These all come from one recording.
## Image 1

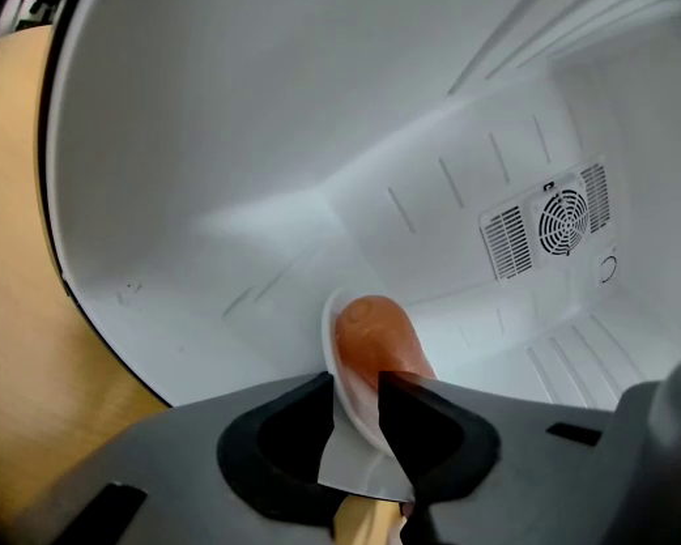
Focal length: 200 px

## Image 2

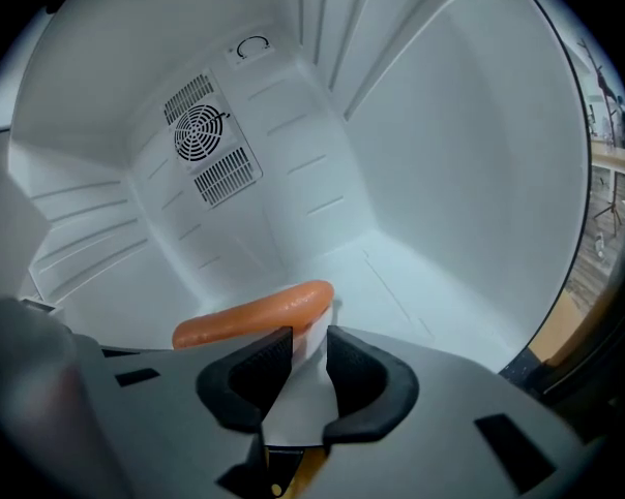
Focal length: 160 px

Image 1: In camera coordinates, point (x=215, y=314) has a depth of 79mm.
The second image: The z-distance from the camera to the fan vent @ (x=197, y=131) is 151mm.
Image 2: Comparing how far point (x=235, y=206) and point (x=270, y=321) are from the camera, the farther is point (x=235, y=206).
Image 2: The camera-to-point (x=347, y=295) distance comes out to 148mm.
